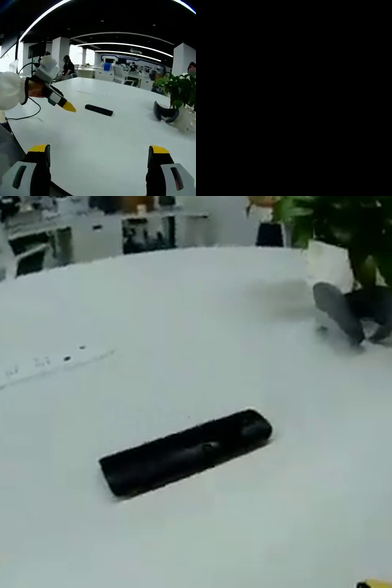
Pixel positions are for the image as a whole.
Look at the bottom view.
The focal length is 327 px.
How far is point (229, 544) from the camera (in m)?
0.214
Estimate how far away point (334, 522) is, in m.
0.223
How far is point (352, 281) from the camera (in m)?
0.488
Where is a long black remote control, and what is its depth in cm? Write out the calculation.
Position in the image: (184, 453)
Opposite edges: (180, 430), (195, 473)
Size in the image = sqrt((195 - 180)^2 + (473 - 430)^2) = 46 px
Real size ≈ 3.9 cm
Distance = focal length * real size / size in the image = 327 * 3.9 / 46 = 27.7 cm
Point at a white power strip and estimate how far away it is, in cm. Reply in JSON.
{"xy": [4, 381], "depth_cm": 36.6}
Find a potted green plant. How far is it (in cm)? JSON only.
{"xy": [374, 217], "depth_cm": 37.8}
